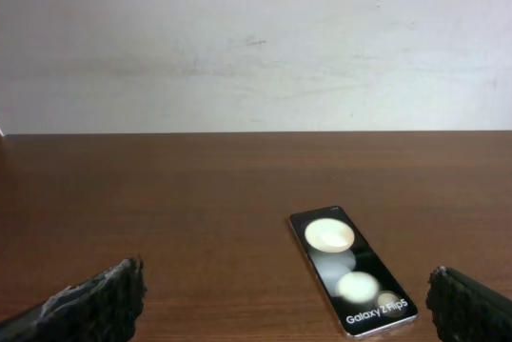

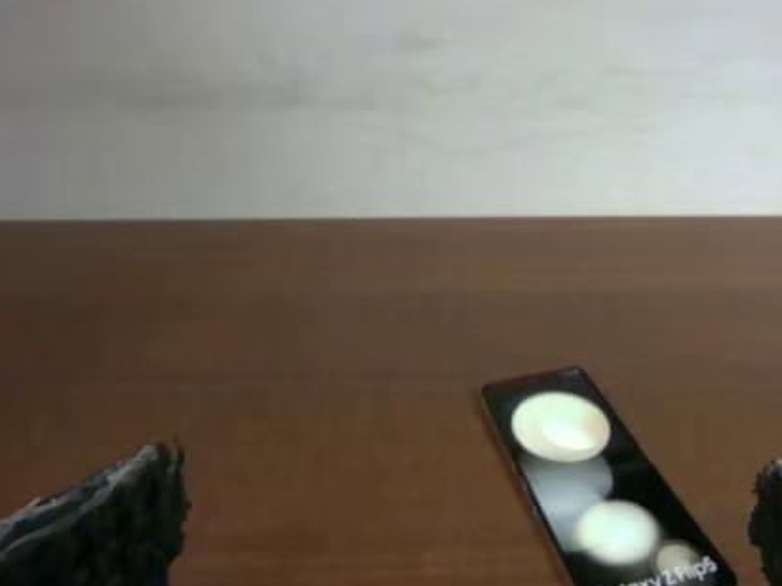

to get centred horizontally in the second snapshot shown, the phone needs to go left.
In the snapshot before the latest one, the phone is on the right.
